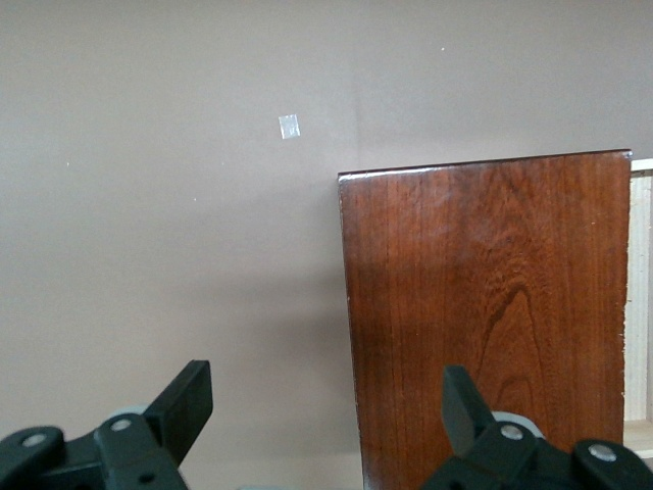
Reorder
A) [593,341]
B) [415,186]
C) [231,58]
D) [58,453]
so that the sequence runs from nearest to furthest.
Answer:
[58,453], [415,186], [593,341], [231,58]

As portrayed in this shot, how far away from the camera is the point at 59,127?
0.54 m

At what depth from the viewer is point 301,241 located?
1.838 feet

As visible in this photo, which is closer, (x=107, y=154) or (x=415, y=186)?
(x=415, y=186)

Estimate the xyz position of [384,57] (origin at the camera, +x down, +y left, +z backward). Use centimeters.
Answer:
(-25.5, -7.3, -52.4)

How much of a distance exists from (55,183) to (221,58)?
29.1cm

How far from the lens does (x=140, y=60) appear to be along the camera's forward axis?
0.52 meters

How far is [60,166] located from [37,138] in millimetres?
48

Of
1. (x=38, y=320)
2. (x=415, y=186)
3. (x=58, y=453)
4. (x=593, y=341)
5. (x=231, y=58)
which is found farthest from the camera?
(x=38, y=320)

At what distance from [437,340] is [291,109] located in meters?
0.35

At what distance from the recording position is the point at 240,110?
21.00 inches

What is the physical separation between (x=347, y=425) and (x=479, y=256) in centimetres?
37.8

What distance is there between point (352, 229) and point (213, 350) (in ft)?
1.14

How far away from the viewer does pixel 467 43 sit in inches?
20.55

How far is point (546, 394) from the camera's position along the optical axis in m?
0.37

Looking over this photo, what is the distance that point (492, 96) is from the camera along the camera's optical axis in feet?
1.75

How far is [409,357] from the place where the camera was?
368 mm

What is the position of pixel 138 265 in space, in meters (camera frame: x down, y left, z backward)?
(0.024, 0.276, -0.567)

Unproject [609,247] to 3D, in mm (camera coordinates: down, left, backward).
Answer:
(-2, -251, -351)

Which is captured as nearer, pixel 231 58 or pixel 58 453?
pixel 58 453

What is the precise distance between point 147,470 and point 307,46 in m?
0.54

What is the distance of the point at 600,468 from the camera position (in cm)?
8.9

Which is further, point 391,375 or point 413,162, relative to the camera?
point 413,162
